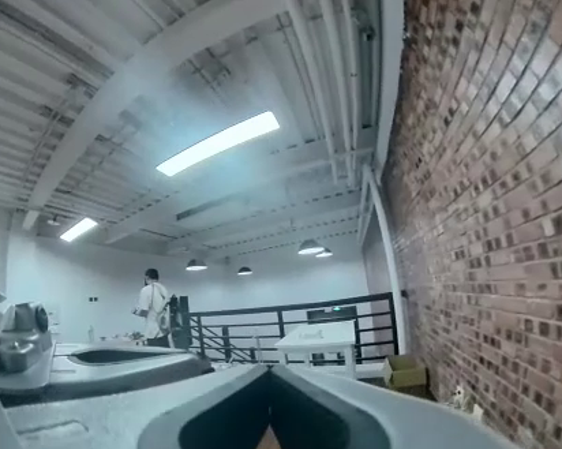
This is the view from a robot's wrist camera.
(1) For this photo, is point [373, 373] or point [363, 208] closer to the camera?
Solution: Point [373, 373] is closer to the camera.
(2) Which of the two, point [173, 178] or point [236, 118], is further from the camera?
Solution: My answer is point [173, 178].
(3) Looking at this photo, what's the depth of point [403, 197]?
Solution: Close to 1.81 m.
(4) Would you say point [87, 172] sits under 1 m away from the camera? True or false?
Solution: false
